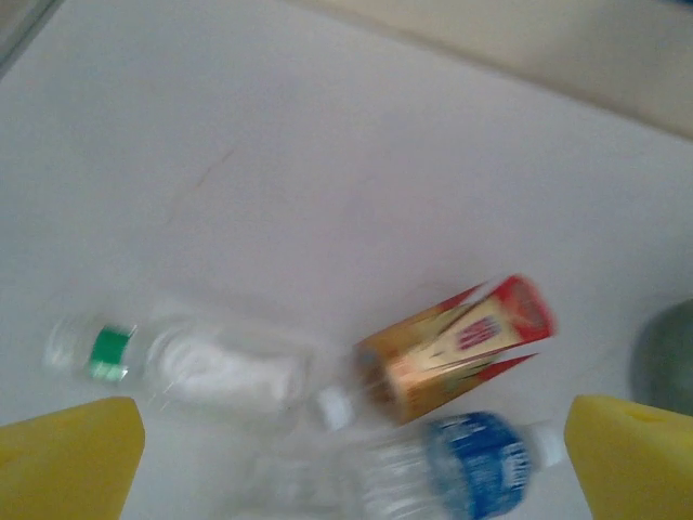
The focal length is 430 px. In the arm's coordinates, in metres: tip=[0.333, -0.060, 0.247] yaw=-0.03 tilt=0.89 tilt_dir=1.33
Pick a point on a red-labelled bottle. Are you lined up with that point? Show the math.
Red-labelled bottle: at (455, 347)
Where the gripper would land if lowered vertically: (274, 438)
Offset right in the image ~ 0.113 m
Offset up in the image ~ 0.055 m
Image right, in the arm's axes = (cos(yaw), sin(yaw)) = (cos(-0.03), sin(-0.03)) = (1.000, -0.030)
Image up, in the arm's axes = (-sin(yaw), cos(yaw)) = (0.030, 1.000)
Move = offset right * image right + offset up * image up = 0.113 * (1.000, -0.030) + 0.055 * (0.030, 1.000) = (0.115, 0.052) m
Target = tip + move = (0.333, -0.060) + (0.115, 0.052) = (0.448, -0.008) m
Length of the move = sqrt(0.115**2 + 0.052**2) = 0.126 m
Lined up (within 0.02 m)? 0.126 >= 0.02, so no
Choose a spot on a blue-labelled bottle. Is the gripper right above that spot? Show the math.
Blue-labelled bottle: at (466, 466)
Where the gripper would land if lowered vertically: (274, 438)
Offset right in the image ~ 0.116 m
Offset up in the image ~ -0.019 m
Image right, in the arm's axes = (cos(yaw), sin(yaw)) = (cos(-0.03), sin(-0.03)) = (1.000, -0.030)
Image up, in the arm's axes = (-sin(yaw), cos(yaw)) = (0.030, 1.000)
Move = offset right * image right + offset up * image up = 0.116 * (1.000, -0.030) + (-0.019) * (0.030, 1.000) = (0.115, -0.022) m
Target = tip + move = (0.333, -0.060) + (0.115, -0.022) = (0.448, -0.082) m
Length of the move = sqrt(0.115**2 + (-0.022)**2) = 0.117 m
Lined up (within 0.02 m)? 0.117 >= 0.02, so no
